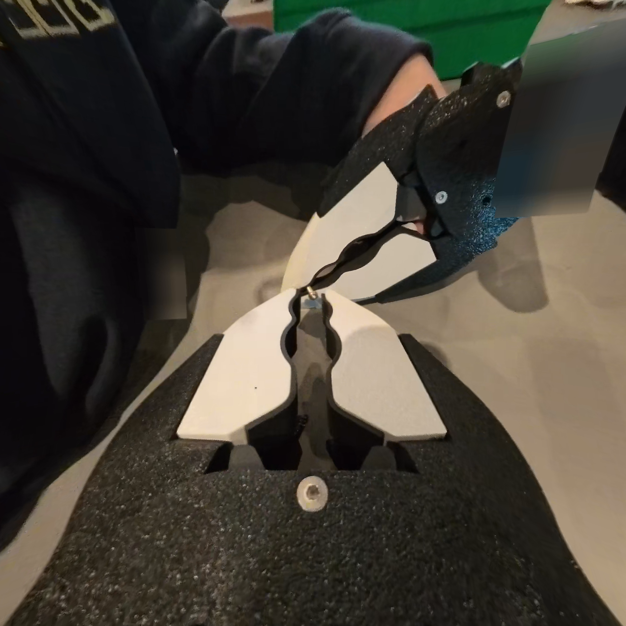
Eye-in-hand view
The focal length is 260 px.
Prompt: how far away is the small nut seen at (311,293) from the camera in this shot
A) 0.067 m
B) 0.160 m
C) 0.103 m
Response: B

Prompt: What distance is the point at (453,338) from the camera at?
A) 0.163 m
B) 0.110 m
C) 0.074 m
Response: A

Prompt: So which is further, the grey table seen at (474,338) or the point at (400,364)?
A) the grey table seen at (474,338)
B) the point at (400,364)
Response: A

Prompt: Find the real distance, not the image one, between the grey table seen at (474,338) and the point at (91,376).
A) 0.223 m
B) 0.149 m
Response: A

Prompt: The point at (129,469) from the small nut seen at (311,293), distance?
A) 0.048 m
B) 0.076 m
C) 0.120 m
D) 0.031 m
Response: C

